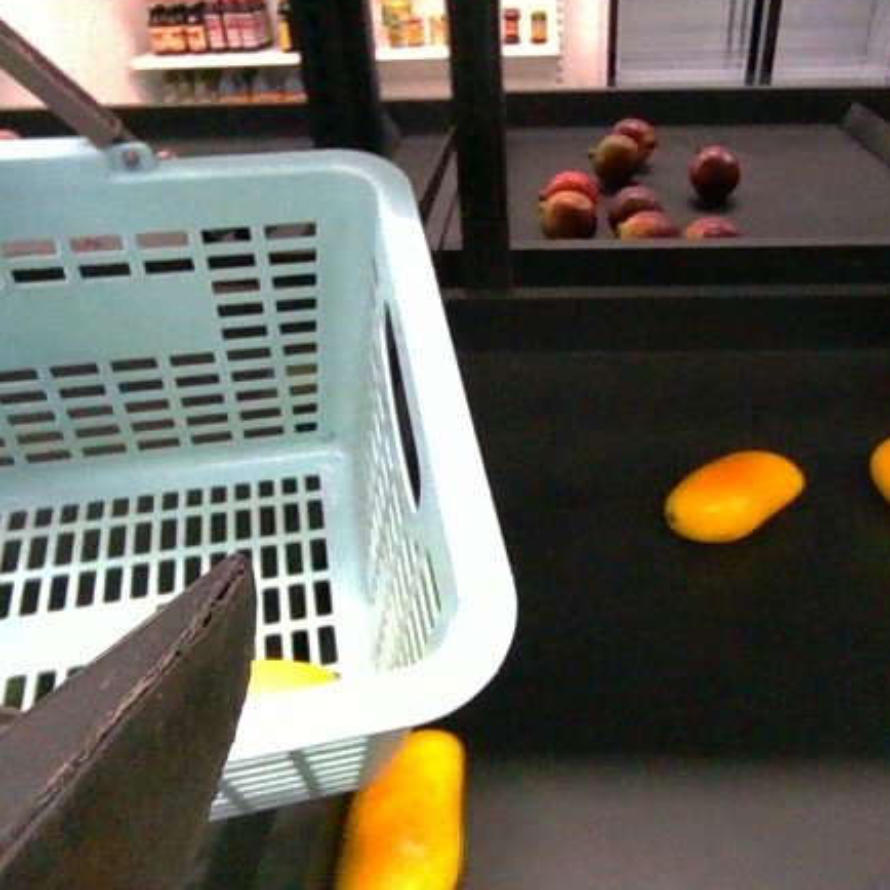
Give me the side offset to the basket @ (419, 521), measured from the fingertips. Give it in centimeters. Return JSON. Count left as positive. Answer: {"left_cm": 4.6}
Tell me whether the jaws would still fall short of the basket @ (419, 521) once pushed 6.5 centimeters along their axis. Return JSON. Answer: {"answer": true}
